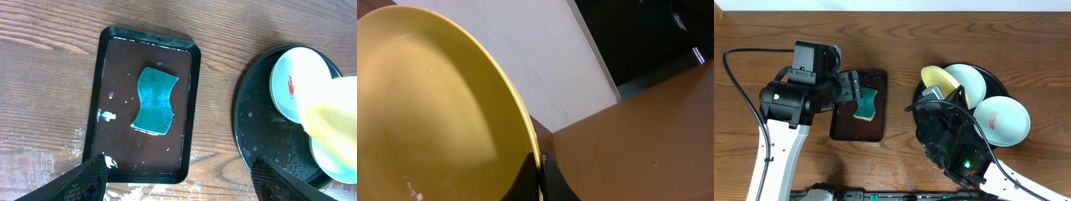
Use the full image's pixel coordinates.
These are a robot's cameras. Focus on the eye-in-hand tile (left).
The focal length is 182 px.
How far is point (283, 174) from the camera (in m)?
0.07
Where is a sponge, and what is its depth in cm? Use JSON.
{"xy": [154, 101], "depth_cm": 34.5}
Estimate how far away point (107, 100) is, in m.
0.34
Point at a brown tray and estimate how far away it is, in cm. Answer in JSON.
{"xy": [111, 84], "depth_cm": 34.7}
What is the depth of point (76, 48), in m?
0.34
